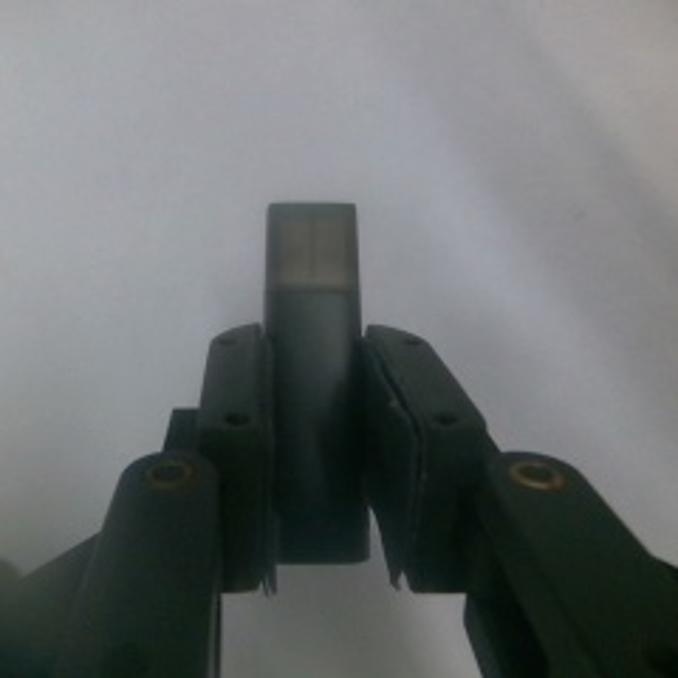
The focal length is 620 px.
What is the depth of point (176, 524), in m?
0.062
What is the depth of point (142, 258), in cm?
17.0
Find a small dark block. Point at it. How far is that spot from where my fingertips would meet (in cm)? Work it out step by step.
Where the fingertips would meet: pixel (307, 374), depth ≈ 11.2 cm
Small dark block: pixel (312, 382), depth ≈ 10.1 cm
Ahead = object depth − fingertip depth = 10.1 − 11.2 = -1.1 cm
Right of the fingertips ≈ 0.0 cm
Down from the fingertips ≈ 0.1 cm
Total distance = √(ahead² + right² + down²) = √((-1.1)² + 0.0² + 0.1²) = 1.1 cm
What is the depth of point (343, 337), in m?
0.102
